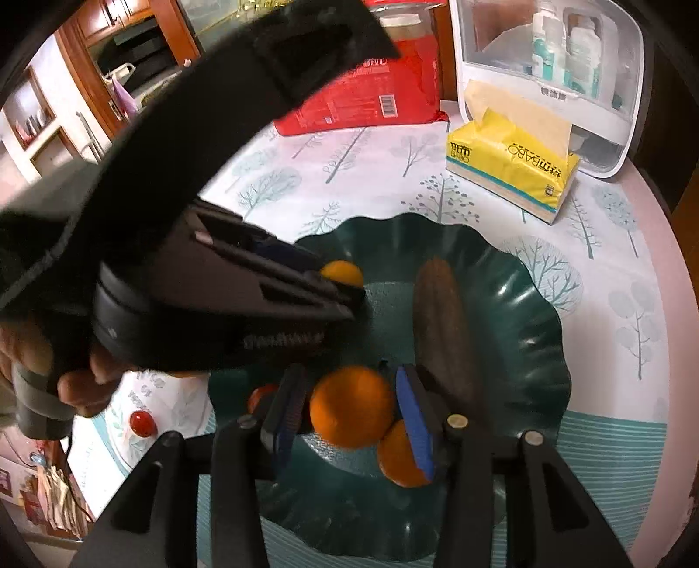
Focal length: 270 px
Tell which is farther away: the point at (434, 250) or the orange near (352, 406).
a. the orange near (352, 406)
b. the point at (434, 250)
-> b
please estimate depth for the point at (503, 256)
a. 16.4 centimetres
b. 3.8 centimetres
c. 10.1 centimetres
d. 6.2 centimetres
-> a
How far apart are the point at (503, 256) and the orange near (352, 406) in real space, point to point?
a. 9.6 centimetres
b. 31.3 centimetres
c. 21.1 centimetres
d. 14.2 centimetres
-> d
